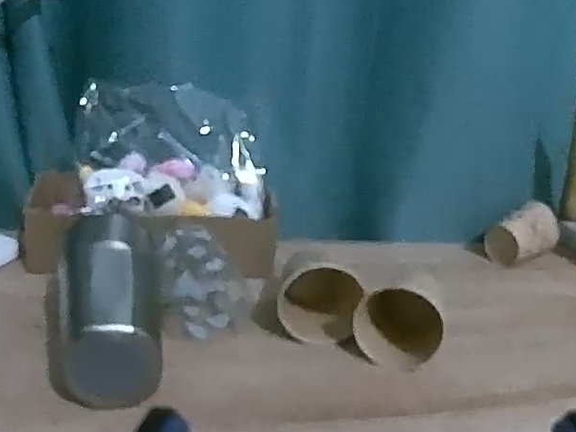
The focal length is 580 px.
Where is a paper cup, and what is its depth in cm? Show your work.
Pixel: (397, 322)
Edges: (357, 345), (441, 308)
Size in the image = sqrt((441 - 357)**2 + (345 - 308)**2) = 92 px
Actual size ~ 7.6 cm
Depth = focal length * actual size / size in the image = 580 * 7.6 / 92 = 47.9 cm
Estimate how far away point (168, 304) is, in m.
0.457
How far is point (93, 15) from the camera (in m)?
0.529
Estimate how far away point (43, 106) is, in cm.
53.2
